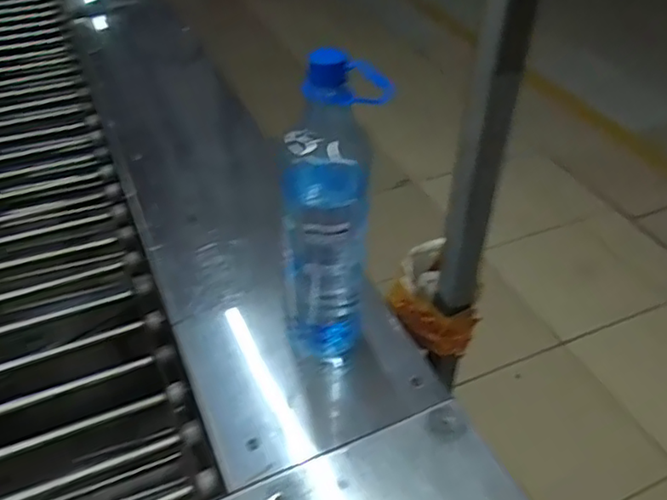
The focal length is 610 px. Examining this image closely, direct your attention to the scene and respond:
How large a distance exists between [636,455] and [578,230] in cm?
62.7

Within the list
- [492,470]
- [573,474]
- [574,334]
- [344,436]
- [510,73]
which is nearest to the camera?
[510,73]

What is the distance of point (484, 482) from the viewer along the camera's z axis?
533mm

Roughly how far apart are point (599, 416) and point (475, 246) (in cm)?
108.4

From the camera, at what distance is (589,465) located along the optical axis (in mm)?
1471

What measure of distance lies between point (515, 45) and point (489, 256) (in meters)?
1.333

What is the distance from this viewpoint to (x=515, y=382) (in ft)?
5.107

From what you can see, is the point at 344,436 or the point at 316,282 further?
the point at 344,436

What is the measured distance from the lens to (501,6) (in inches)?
17.39

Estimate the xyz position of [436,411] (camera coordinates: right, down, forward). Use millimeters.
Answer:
(99, 154, 588)

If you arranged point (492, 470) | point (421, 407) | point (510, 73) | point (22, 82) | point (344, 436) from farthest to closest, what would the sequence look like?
point (22, 82) > point (344, 436) > point (421, 407) > point (492, 470) > point (510, 73)

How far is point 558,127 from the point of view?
241.5 centimetres

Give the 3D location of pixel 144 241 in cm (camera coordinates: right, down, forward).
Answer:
(-24.1, -1.0, 78.2)

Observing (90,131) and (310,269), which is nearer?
(310,269)

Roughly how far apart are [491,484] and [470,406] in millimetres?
1109

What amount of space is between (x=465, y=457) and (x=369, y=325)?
166mm

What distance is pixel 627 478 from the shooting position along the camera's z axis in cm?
142.2

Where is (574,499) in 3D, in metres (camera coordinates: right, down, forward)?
(0.580, 0.601, 1.476)

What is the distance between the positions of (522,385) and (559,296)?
12.01 inches

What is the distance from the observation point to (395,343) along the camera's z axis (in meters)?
0.645

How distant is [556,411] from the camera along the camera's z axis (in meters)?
1.516

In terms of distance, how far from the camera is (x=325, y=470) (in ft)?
1.764

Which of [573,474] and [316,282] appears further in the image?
[573,474]
